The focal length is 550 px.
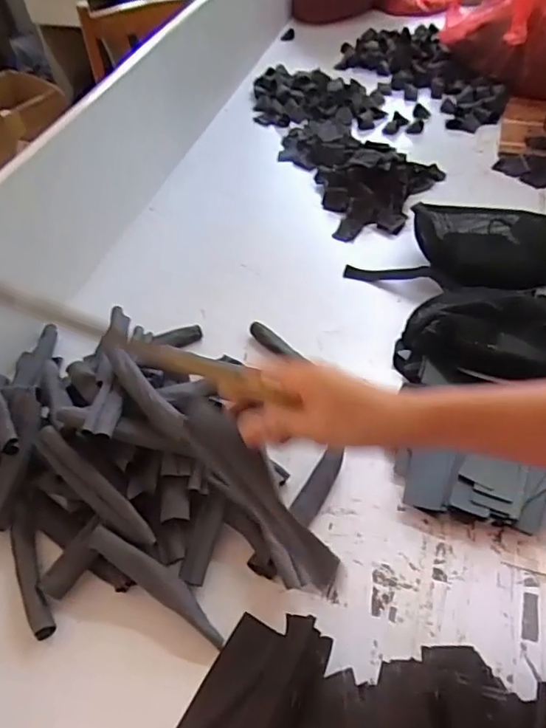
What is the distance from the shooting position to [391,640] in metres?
0.601

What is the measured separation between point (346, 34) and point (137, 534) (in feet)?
5.136

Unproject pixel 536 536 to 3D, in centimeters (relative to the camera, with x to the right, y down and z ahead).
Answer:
(31.5, 20.6, 66.2)

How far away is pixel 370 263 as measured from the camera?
1015 millimetres

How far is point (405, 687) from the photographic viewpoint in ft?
1.632

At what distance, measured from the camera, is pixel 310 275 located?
104.5 cm

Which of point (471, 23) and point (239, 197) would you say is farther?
point (471, 23)

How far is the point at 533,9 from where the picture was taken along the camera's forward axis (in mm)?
1272

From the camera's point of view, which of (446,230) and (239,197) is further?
(239,197)

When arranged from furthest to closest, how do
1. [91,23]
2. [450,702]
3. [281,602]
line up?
[91,23], [281,602], [450,702]

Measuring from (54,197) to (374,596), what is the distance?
2.988 ft

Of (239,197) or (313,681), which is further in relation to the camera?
(239,197)

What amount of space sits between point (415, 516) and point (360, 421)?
1.090 feet

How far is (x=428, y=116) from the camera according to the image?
53.33 inches

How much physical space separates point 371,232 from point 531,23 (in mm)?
694

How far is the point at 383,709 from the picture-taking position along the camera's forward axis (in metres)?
0.497

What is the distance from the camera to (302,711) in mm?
546

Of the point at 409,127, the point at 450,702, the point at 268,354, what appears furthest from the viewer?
the point at 409,127

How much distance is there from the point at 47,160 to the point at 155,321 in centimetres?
40.1

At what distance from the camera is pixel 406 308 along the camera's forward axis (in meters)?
0.940

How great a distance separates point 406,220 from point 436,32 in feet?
2.962

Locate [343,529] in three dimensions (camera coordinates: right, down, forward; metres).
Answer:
(0.087, 0.204, 0.686)

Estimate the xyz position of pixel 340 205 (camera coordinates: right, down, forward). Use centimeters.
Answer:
(13.6, -31.9, 111.7)
